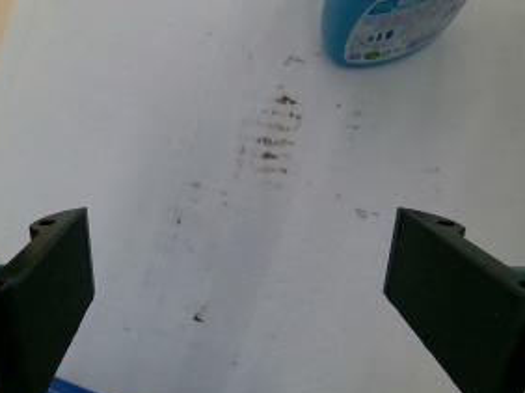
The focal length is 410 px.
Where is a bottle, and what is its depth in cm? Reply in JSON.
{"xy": [376, 30], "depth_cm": 25.4}
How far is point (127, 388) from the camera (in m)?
0.313
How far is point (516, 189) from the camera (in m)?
0.277
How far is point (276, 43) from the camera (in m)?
0.317
